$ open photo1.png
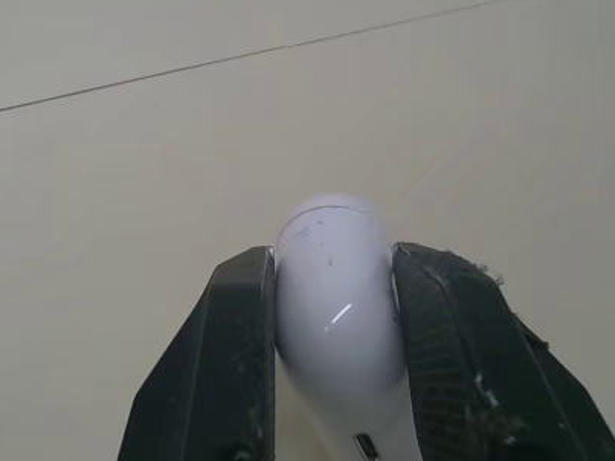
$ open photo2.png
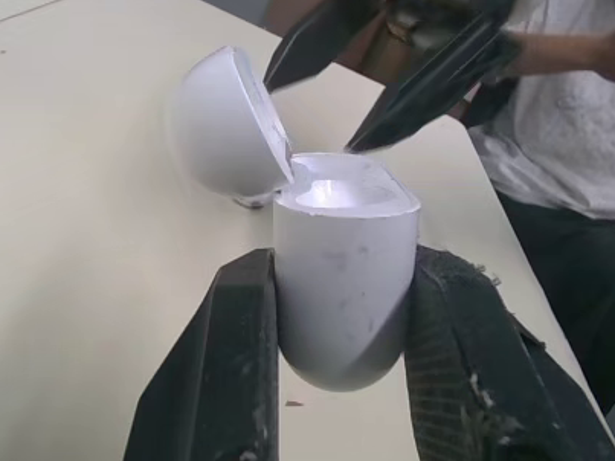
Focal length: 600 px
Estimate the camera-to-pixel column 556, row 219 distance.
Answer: Roughly 40.7 in from the viewpoint.
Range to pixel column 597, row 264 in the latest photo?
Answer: The depth is 37.8 in.
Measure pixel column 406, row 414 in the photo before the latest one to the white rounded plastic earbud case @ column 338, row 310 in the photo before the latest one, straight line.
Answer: Straight line: 0.7 in.
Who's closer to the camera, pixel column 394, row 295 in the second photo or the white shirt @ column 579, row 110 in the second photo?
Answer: The closer one is pixel column 394, row 295 in the second photo.
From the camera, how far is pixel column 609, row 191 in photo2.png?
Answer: 40.2 in from the camera.
